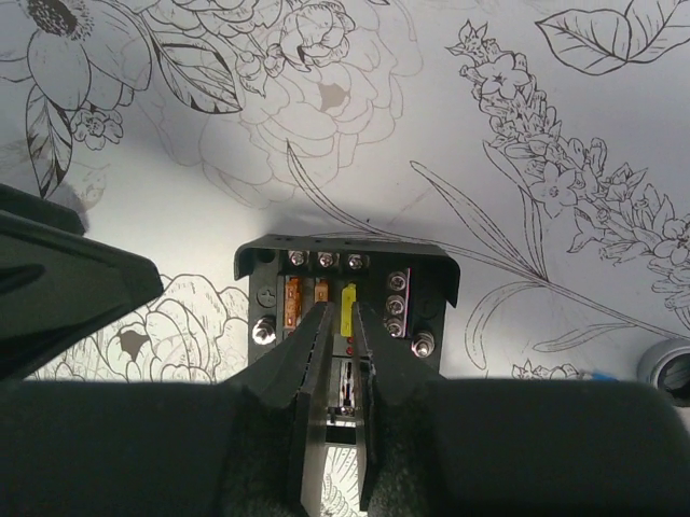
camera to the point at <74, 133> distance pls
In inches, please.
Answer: 7.7 in or so.
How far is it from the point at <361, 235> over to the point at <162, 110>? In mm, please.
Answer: I'd say 107 mm.
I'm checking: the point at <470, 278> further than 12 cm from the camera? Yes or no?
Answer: yes
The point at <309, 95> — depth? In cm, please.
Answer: I'd say 18.5 cm.
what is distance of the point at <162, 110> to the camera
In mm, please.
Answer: Around 190 mm.
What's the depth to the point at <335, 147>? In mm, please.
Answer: Roughly 188 mm.
